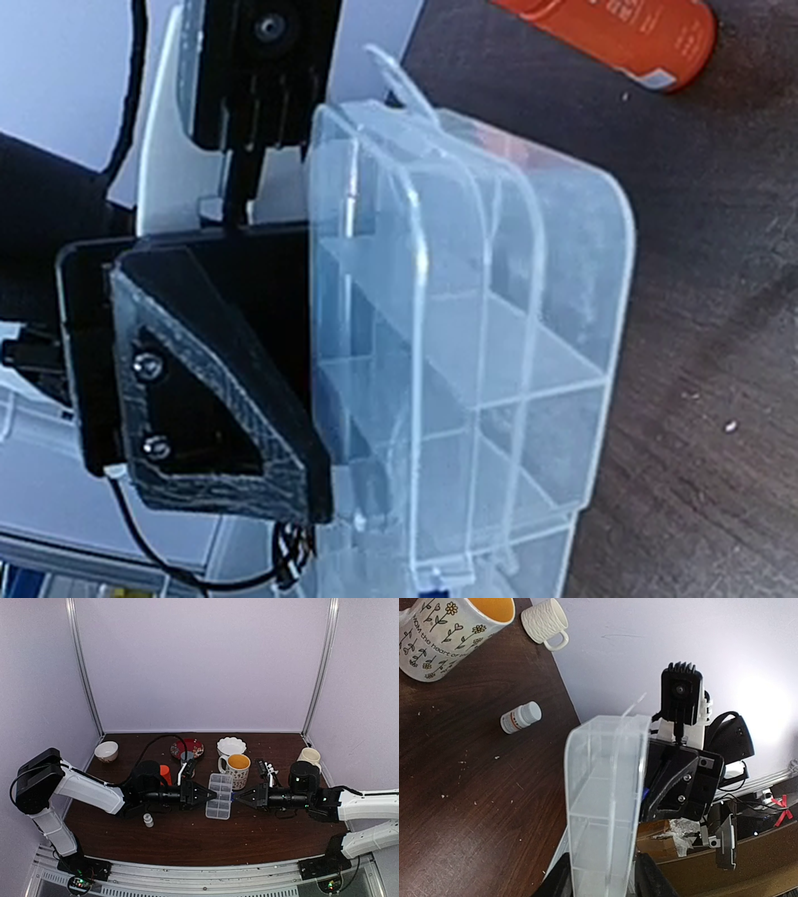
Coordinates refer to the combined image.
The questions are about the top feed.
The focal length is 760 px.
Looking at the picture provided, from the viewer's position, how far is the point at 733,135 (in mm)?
310

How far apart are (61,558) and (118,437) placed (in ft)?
2.217

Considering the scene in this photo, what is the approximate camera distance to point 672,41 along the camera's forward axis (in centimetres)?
32.4

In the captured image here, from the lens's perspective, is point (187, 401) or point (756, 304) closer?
point (187, 401)

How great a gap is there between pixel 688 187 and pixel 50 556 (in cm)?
74.2

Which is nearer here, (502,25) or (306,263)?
(306,263)

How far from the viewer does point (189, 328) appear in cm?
15.5

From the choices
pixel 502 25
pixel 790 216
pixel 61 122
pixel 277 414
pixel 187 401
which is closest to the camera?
pixel 277 414

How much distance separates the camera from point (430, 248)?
0.103m

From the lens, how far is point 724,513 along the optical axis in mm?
264

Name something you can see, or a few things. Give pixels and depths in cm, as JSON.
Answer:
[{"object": "pill box", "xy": [469, 351], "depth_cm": 10.6}]

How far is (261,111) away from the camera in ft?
0.606

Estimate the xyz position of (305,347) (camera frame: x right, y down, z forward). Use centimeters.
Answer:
(-2.5, 1.3, 20.2)

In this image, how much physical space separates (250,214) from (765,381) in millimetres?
196

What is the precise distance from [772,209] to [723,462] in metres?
0.103

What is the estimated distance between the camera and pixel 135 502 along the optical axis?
786mm

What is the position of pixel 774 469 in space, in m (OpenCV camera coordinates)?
(0.136, 0.063, 0.250)

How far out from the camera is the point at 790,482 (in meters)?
0.243
